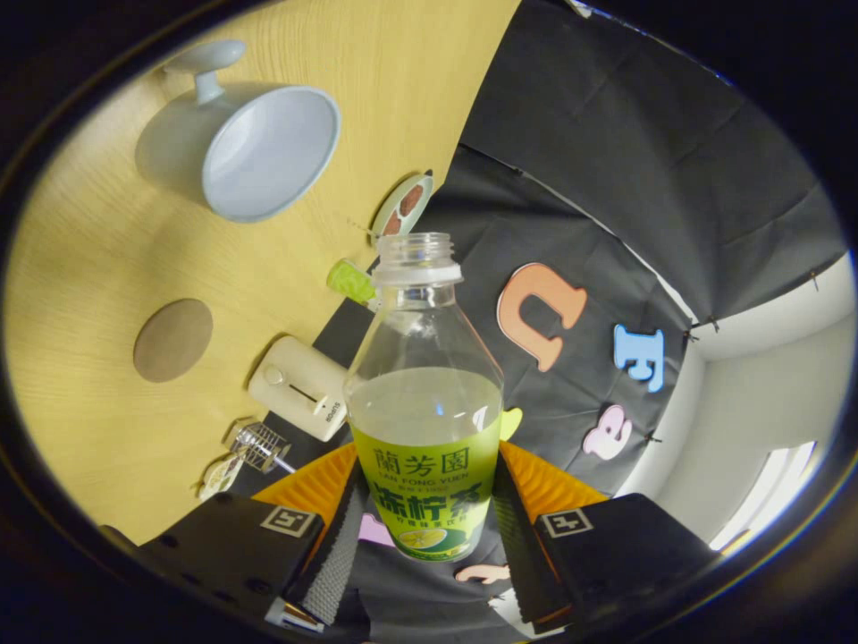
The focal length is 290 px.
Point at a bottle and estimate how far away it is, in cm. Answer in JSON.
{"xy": [423, 378], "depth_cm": 9.7}
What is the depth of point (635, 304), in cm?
93.5
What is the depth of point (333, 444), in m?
0.661
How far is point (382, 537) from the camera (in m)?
0.643
